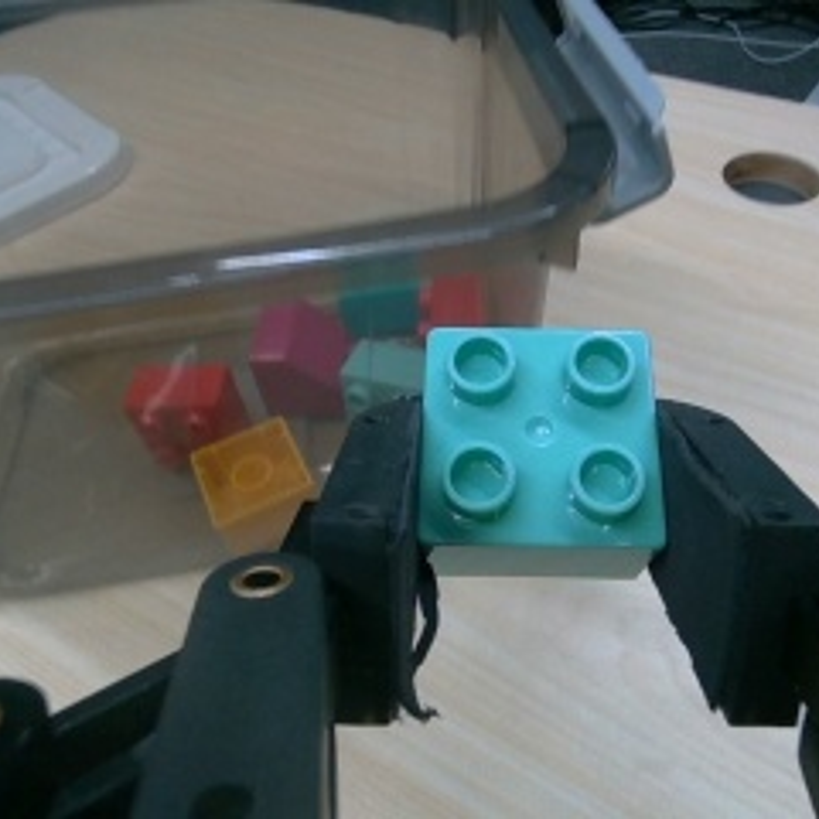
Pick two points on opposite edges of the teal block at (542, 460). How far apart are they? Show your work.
Actual span ≈ 3.5 cm
Edges: (542, 329), (542, 575)
Apparent span = 575 - 329 = 246 px
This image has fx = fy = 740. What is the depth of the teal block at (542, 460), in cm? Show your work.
Depth = focal length × actual span / apparent span = 740 × 3.5 / 246 = 10.5 cm
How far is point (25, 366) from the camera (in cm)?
15.1
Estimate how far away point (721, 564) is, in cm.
7.5
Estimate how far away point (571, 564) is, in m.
0.097
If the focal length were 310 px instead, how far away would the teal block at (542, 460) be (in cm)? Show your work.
Depth = focal length × actual span / apparent span = 310 × 3.5 / 246 = 4.4 cm
